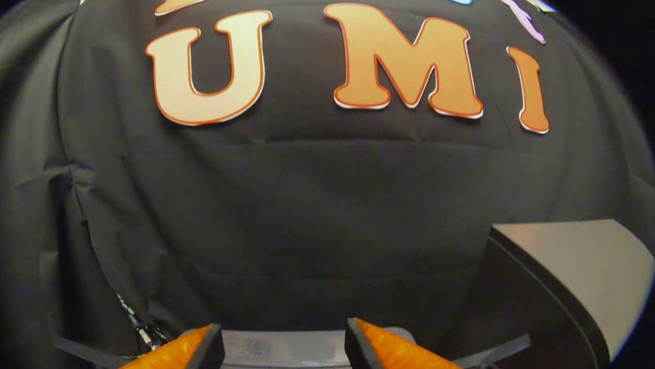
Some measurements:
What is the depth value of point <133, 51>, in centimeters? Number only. 44.2
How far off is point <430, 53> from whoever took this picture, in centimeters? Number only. 48.4
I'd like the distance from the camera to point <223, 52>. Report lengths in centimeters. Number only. 46.6
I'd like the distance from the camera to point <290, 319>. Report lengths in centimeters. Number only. 64.5
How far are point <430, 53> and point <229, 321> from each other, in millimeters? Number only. 1022
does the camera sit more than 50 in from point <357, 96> No.
